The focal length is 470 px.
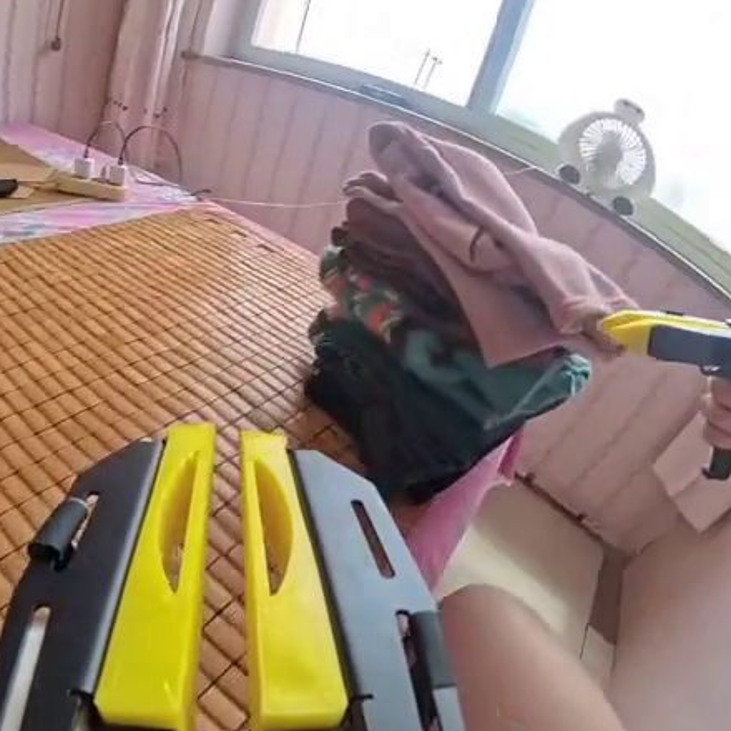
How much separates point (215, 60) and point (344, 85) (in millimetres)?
501

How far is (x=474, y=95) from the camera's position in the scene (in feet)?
4.598

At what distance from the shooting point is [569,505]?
1.508m

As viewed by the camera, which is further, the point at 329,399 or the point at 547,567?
the point at 547,567

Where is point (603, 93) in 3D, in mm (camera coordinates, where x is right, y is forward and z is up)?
(745, 1216, 797)

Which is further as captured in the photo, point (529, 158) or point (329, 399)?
point (529, 158)

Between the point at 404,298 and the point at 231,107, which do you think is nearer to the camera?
the point at 404,298

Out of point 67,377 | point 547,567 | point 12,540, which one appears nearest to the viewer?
point 12,540

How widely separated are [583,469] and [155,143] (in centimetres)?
194.6

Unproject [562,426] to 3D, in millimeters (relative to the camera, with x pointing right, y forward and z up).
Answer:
(628, 1442, -174)

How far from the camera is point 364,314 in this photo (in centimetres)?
54.2

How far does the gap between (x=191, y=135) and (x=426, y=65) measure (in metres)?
0.916

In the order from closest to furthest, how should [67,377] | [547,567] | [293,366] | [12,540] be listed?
[12,540], [67,377], [293,366], [547,567]

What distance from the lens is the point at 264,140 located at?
5.115 ft

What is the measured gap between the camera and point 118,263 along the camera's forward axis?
72.7cm

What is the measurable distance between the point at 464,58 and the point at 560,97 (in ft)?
1.072

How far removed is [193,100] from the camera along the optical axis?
5.249 feet

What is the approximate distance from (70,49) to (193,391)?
1.753 metres

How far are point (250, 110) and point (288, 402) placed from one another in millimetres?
1382

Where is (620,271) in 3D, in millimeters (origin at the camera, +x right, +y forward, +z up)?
(717, 1236, 267)

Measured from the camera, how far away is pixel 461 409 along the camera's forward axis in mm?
515

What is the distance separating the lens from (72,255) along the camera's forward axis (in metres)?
0.700

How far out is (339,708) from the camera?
0.057 m
